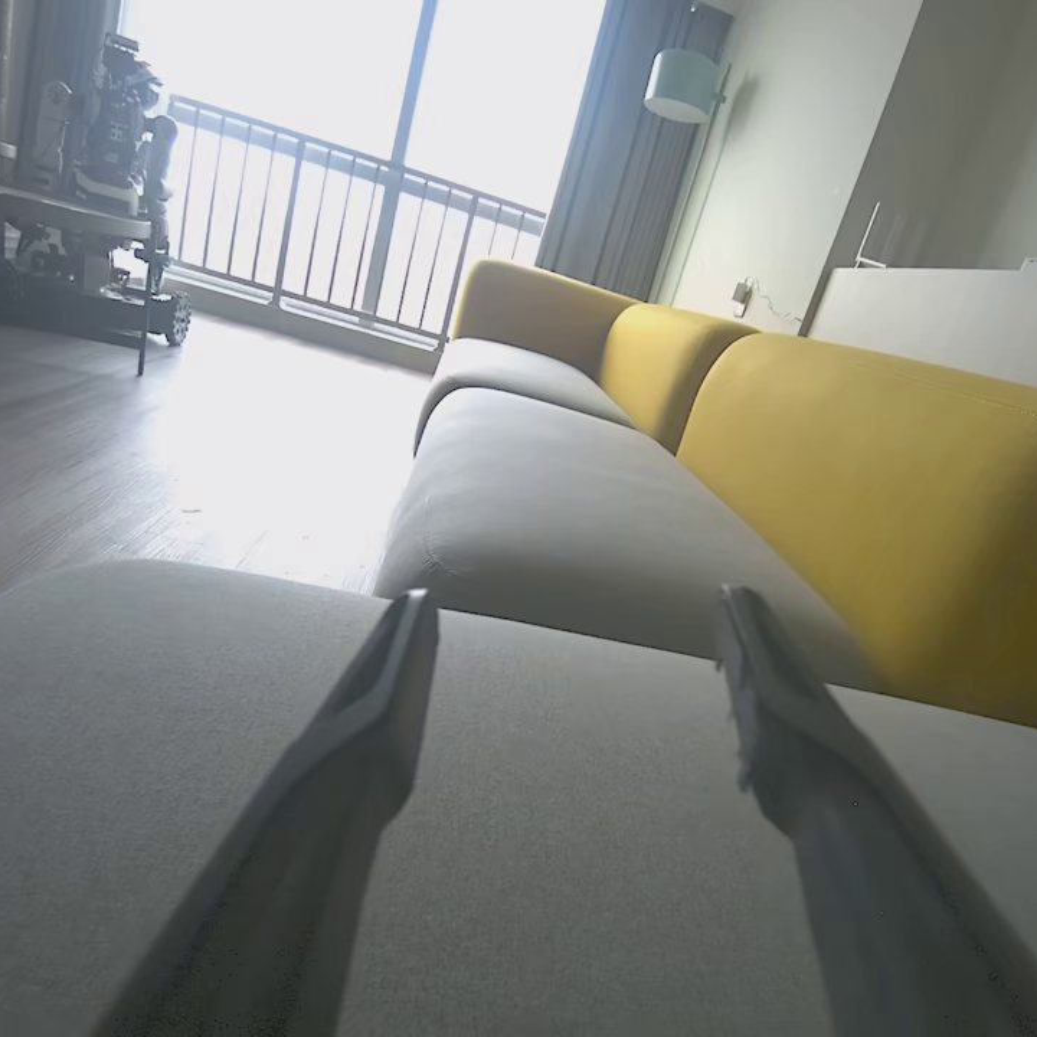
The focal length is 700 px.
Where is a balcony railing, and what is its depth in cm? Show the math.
Position in the image: (313, 221)
Opposite edges: (315, 305), (362, 152)
Apparent span = √((362 - 315)² + (305 - 152)²) = 160 px
Physical span ≈ 76.0 cm
Depth = focal length × physical span / apparent span = 700 × 76.0 / 160 = 332.5 cm
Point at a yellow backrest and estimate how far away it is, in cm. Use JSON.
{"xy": [1010, 527], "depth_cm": 73.8}
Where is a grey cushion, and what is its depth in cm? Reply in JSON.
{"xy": [562, 530], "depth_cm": 81.9}
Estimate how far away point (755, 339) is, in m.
1.539
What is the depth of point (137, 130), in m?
2.279
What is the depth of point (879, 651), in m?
0.846
